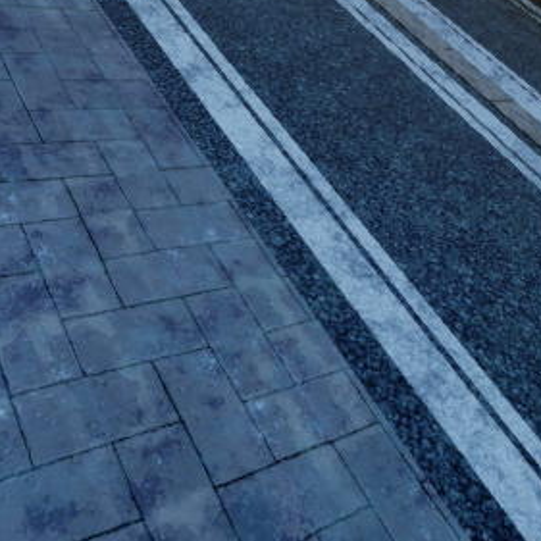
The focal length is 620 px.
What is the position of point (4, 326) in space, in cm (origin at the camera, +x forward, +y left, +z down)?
(339, 153, 32)

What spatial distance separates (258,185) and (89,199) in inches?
59.2

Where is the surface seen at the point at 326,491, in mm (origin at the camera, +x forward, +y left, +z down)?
(3480, -297, 1243)

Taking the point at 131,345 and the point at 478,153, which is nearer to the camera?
the point at 131,345

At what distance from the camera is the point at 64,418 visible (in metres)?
3.16

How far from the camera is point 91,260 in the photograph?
3973 mm

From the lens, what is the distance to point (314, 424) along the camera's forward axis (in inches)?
148

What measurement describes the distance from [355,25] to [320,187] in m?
4.05

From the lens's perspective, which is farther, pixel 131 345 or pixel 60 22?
pixel 60 22

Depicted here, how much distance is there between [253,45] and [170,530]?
18.4ft

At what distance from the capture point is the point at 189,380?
3.63 meters

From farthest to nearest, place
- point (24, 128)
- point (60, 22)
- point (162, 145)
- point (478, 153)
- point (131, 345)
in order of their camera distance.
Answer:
point (478, 153) > point (60, 22) > point (162, 145) > point (24, 128) > point (131, 345)

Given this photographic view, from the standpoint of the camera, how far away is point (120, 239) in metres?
4.20

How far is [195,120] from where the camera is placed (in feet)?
18.3

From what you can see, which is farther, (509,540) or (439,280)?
(439,280)

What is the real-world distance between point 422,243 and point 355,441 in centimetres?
231

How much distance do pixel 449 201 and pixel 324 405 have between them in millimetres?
3113

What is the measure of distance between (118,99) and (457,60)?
18.2 ft

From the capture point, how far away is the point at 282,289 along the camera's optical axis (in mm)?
4472

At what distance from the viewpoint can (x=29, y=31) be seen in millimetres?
5579

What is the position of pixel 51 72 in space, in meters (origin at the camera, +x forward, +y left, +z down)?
(5.26, 1.94, -1.74)

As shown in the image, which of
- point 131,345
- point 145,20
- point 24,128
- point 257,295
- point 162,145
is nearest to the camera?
point 131,345

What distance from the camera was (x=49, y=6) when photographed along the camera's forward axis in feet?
19.7
